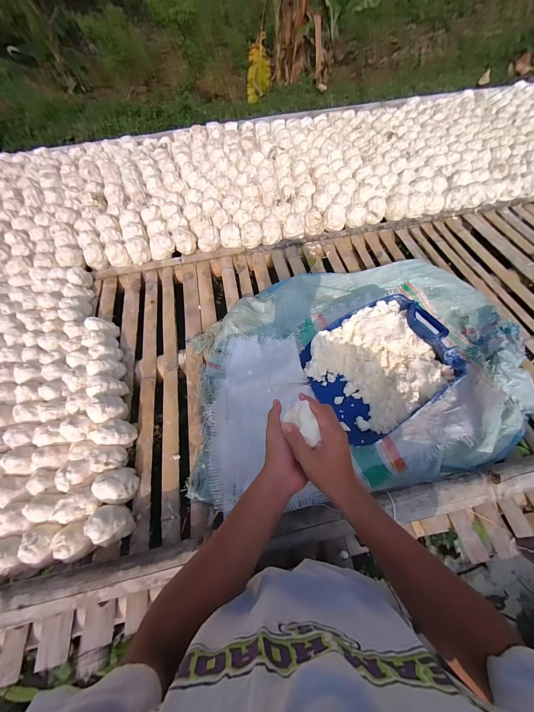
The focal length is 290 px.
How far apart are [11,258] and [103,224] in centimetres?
32.5

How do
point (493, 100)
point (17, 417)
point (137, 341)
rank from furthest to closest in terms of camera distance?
point (493, 100)
point (137, 341)
point (17, 417)

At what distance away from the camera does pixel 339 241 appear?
1107mm

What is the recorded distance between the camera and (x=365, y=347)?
73.1 centimetres

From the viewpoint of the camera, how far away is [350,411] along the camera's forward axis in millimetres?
711

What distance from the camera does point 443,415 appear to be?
68.8cm

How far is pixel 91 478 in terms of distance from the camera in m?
0.600

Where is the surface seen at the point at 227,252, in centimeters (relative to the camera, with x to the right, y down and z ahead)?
(-15.0, -39.3, 108.1)

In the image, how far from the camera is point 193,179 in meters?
1.220

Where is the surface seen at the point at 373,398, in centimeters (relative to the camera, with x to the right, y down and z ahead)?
(27.2, 10.9, 72.5)

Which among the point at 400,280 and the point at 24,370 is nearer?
the point at 24,370

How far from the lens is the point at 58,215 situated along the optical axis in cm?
109.9

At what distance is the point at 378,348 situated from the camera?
2.365 ft

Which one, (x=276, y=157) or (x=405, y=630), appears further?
(x=276, y=157)

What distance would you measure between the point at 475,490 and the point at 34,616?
78.2 centimetres

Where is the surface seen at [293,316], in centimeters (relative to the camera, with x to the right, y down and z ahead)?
(8.2, -12.5, 90.2)

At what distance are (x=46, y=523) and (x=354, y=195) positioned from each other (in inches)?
53.51

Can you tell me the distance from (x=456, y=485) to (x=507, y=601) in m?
0.978

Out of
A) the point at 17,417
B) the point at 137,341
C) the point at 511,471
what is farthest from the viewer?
the point at 137,341

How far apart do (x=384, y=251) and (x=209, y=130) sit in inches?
43.69

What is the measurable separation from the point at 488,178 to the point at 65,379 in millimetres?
1623

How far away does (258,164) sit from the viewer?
4.136ft

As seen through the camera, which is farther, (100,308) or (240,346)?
(100,308)
